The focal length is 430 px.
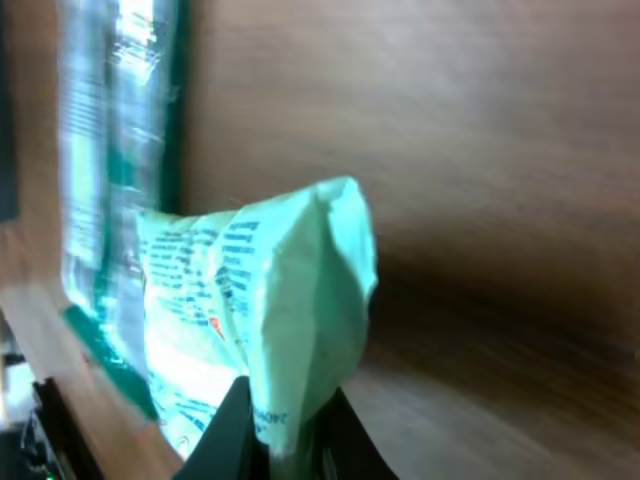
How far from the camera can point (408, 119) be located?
11.5cm

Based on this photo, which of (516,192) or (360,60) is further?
(360,60)

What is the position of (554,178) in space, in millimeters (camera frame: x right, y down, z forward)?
(49, -13, 93)

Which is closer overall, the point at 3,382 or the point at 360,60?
the point at 360,60

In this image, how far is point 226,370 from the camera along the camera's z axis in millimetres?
103

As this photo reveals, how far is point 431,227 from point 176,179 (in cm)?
12.8

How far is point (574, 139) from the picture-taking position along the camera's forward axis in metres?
0.090

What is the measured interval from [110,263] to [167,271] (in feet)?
0.518

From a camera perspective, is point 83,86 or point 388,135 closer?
point 388,135

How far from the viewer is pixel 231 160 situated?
173 millimetres

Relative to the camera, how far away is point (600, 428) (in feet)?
0.308

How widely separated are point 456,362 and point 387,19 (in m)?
0.092

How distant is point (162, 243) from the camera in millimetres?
127

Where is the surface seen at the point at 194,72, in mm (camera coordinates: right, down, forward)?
(-55, -73, 183)

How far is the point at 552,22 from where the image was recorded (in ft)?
0.294

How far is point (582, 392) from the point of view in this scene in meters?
0.095

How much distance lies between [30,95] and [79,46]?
19.6cm

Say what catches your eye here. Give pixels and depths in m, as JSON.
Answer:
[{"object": "packet", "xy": [266, 300], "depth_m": 0.072}, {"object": "glove pack", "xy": [120, 134], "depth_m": 0.223}]
